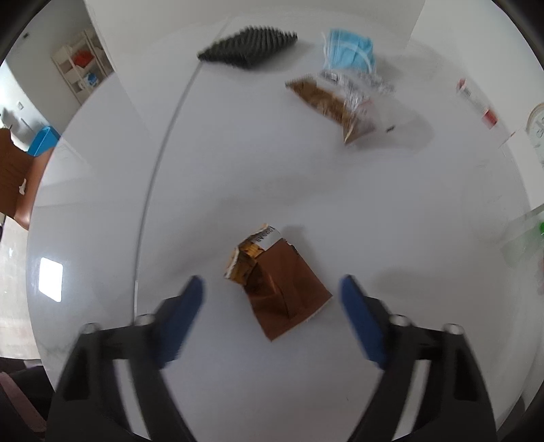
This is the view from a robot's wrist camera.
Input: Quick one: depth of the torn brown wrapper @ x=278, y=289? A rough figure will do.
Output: Around 12 cm.
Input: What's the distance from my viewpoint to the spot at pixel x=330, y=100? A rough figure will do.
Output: Around 18 cm.
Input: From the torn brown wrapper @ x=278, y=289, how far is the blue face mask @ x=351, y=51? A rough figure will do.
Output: Around 30 cm.
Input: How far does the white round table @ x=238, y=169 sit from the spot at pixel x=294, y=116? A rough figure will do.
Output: Around 8 cm.
